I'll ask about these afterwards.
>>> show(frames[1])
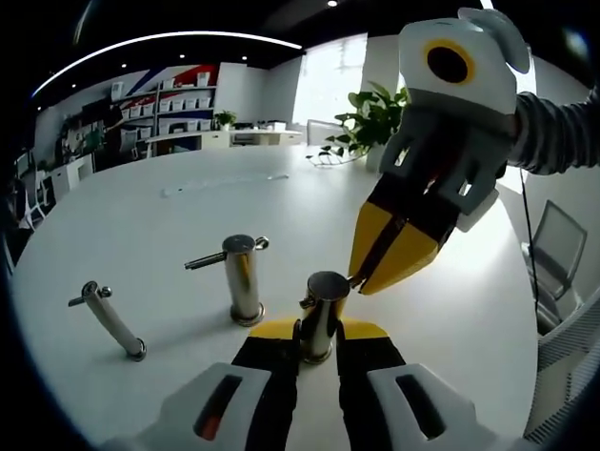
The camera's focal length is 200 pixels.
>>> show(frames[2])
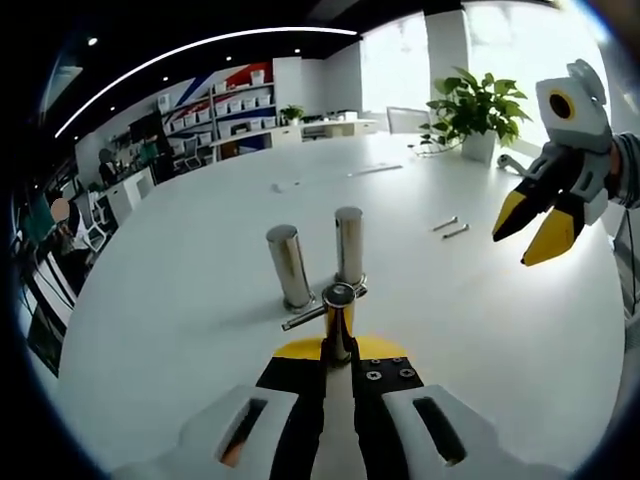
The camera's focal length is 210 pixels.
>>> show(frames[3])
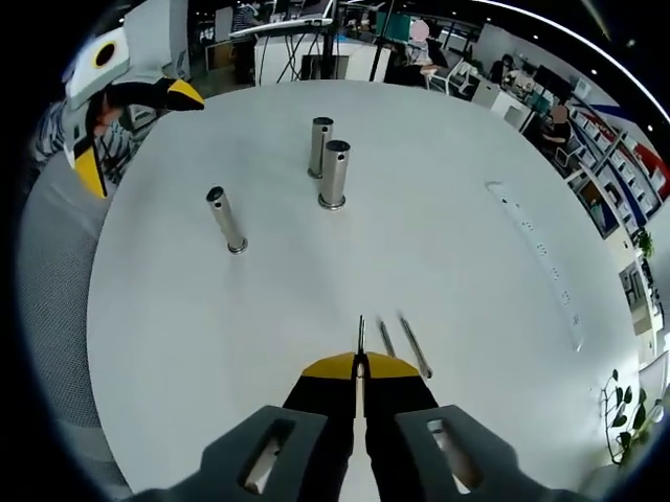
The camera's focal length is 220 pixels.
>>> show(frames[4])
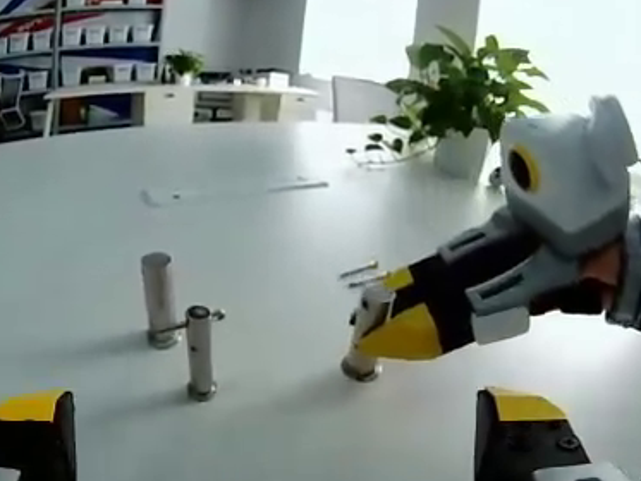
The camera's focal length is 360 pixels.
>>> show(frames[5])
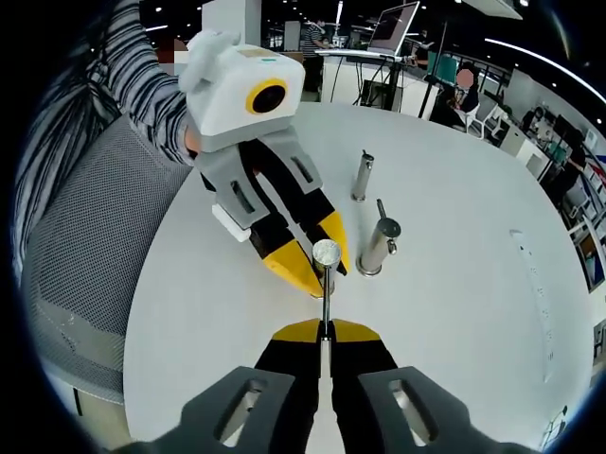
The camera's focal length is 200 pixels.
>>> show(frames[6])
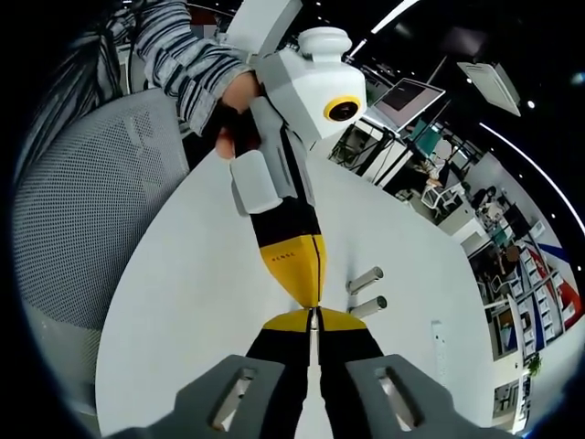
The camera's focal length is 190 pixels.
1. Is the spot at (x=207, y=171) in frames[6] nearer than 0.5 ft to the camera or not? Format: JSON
{"estimate": false}
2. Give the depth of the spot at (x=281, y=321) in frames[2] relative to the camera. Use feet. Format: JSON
{"estimate_ft": 0.5}
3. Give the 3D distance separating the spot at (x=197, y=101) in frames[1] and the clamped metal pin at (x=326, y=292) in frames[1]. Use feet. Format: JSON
{"estimate_ft": 17.8}
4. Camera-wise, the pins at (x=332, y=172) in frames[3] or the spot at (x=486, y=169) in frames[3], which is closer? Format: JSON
{"estimate": "pins at (x=332, y=172) in frames[3]"}
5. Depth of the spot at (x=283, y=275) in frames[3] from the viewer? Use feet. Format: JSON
{"estimate_ft": 0.6}
